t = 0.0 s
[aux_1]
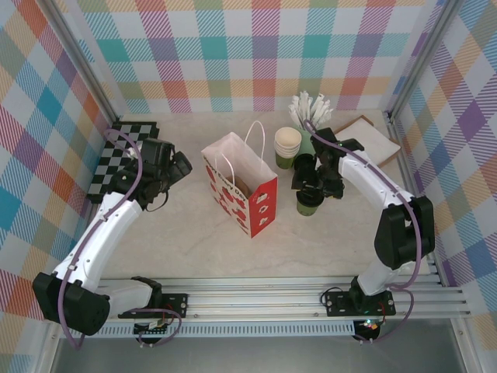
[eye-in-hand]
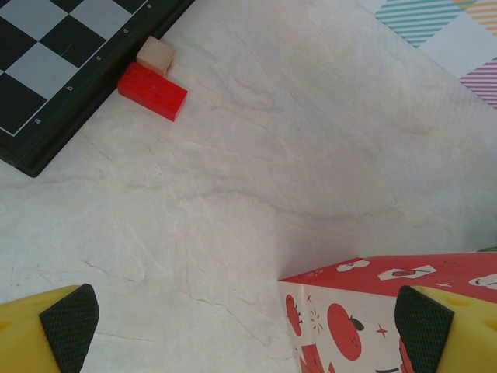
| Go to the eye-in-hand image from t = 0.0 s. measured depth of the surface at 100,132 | 30.5cm |
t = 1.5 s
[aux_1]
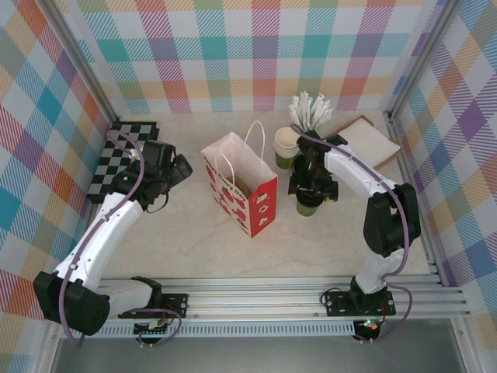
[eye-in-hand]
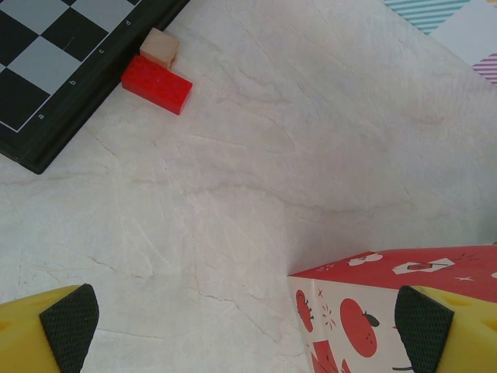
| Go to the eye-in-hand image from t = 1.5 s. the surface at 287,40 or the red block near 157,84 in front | The red block near 157,84 |
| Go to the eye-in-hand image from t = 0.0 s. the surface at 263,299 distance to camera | 31.7cm |
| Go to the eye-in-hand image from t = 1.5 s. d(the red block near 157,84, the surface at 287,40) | 18.5cm |
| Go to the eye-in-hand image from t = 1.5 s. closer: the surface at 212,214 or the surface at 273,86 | The surface at 212,214 |
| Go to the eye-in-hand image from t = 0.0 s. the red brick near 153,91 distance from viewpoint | 31.1cm |
